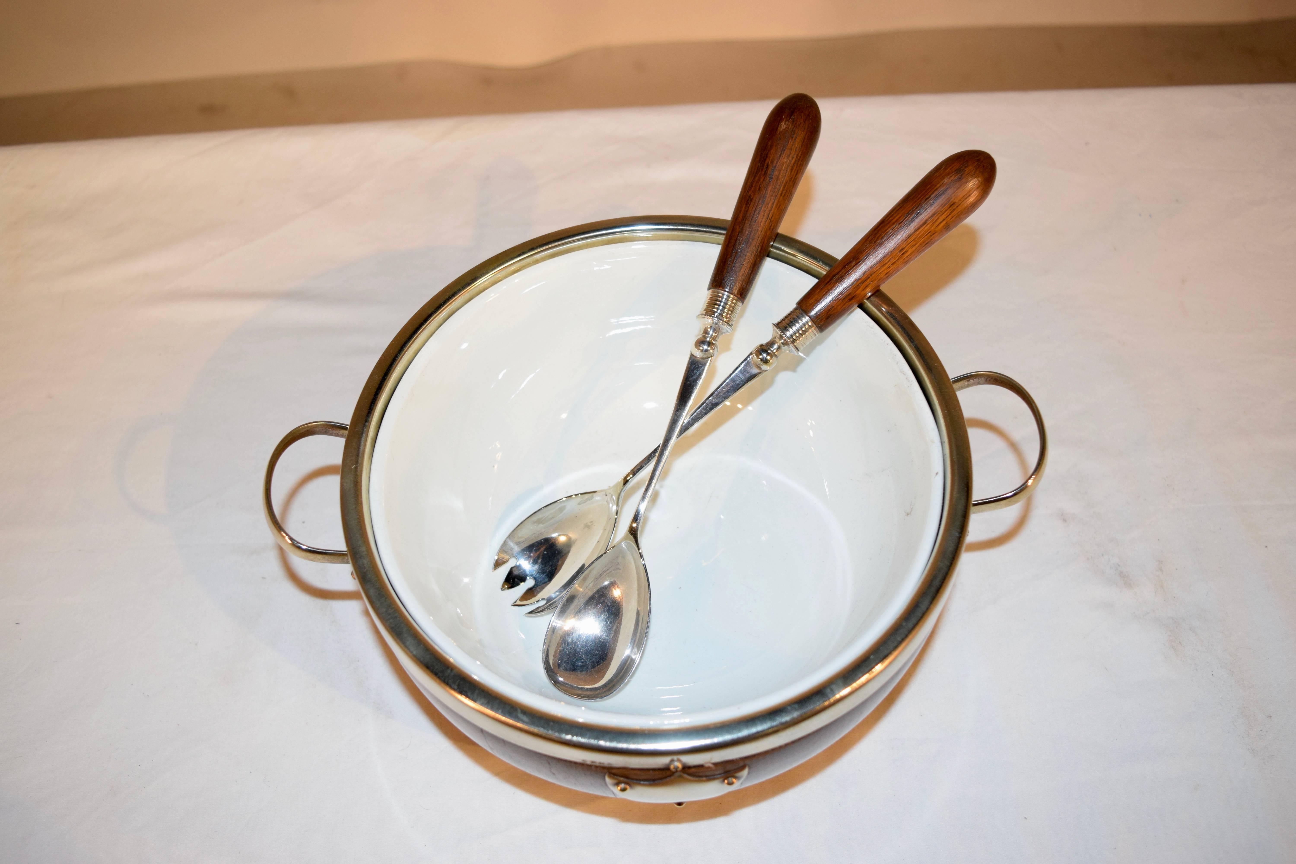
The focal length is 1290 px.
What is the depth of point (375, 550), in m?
0.44
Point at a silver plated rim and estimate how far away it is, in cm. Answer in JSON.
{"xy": [693, 735], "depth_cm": 39.9}
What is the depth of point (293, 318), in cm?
62.6
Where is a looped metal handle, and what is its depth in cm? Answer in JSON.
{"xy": [270, 504], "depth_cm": 46.0}
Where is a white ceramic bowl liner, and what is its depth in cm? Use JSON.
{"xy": [723, 505], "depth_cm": 54.3}
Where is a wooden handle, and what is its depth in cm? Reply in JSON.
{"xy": [766, 192], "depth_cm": 50.1}
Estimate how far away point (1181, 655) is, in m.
0.52
